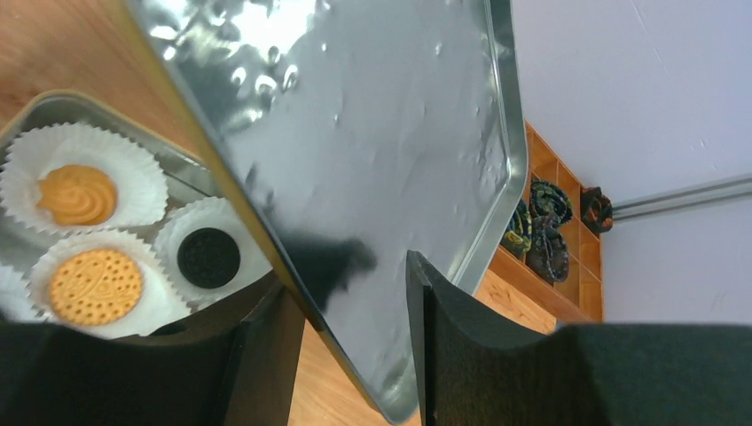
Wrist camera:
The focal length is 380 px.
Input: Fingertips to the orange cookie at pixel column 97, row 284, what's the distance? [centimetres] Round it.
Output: 19
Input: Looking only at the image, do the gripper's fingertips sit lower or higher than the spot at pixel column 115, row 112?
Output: lower
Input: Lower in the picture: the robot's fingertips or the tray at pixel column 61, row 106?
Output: the robot's fingertips
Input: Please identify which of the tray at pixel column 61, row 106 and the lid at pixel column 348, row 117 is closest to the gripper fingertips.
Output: lid
